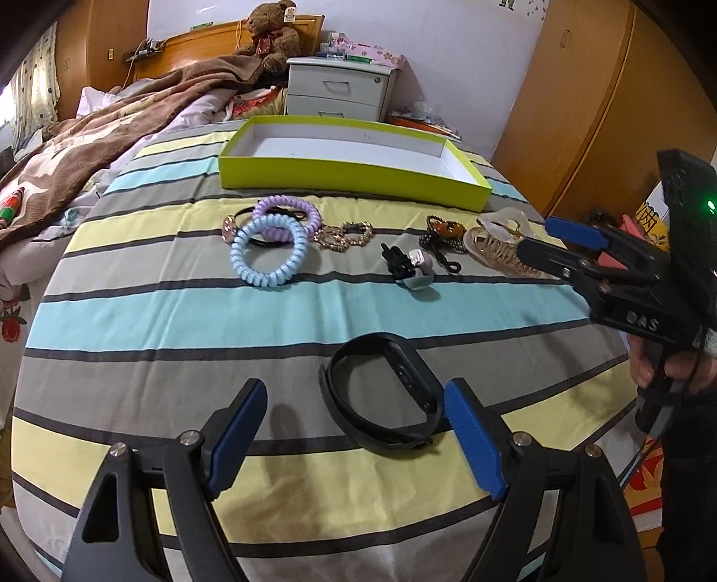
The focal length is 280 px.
How much more remote from the camera is the white nightstand at [341, 90] than the spot at pixel [251, 450]? Give it in centimetres. Round it.
70 centimeters
How much more remote from the camera is the empty lime-green box at [350, 174] than the black wristband at [380, 394]? Give it in centimetres. Round it.
9 centimeters
How much more remote from the camera is the spot at pixel [535, 173] than the spot at pixel [434, 305]? Give it in centimetres. Round it.
56 centimeters
How much more remote from the camera is the spot at pixel [476, 127] than the spot at pixel [398, 327]? Give it in centimetres. Round it.
99 centimeters
For the log: distance between the empty lime-green box at [350, 174] and the black wristband at [380, 394]? Give it in centimetres. Round it.
19 centimeters
Measure the straight-line distance from the spot at pixel [251, 450] to the white nightstand at [341, 90]. Give it in centimetres. Round it.
114 centimeters
